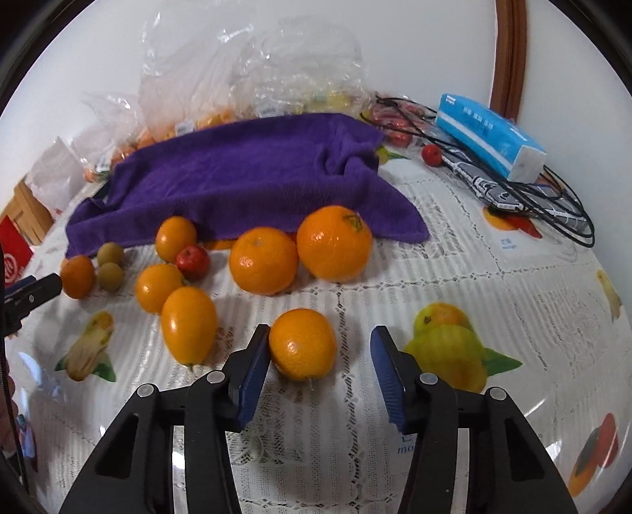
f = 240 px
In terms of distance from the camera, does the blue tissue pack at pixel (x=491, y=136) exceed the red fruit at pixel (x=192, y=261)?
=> yes
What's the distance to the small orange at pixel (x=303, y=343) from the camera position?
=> 96 mm
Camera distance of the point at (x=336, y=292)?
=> 144 mm
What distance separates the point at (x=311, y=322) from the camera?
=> 103 mm
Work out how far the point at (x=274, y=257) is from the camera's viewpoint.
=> 130 mm
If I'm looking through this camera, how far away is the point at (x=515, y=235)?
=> 166 mm
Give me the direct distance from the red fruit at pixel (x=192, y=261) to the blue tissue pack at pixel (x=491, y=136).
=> 335 mm
